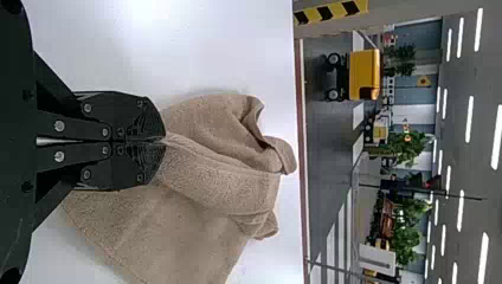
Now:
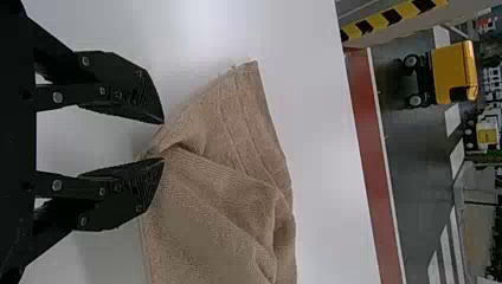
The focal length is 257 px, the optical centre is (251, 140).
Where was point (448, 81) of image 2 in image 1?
[359, 80]
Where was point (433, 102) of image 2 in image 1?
[347, 97]
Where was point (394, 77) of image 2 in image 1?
[319, 71]
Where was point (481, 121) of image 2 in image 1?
[377, 119]
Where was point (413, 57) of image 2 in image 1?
[336, 55]
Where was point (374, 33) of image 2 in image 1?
[308, 26]
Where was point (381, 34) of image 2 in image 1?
[314, 28]
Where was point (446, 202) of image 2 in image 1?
[346, 185]
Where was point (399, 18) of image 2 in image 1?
[330, 16]
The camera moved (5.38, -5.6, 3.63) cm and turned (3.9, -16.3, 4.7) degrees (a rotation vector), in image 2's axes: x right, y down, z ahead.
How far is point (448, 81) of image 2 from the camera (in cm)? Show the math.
Same point in image 1: (359, 80)
Lens distortion: small
With the camera's turn undone = (359, 80) rotated by (-3.9, 16.3, -4.7) degrees = (451, 76)
Parallax in y = 76 - 81 = -5 px, too small to triangulate
Estimated depth: about 318.7 cm
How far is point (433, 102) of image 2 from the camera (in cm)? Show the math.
Same point in image 1: (347, 97)
Lens distortion: small
With the camera's turn undone = (347, 97) rotated by (-3.9, 16.3, -4.7) degrees = (437, 97)
Parallax in y = 97 - 102 = -5 px, too small to triangulate
Estimated depth: about 345.5 cm
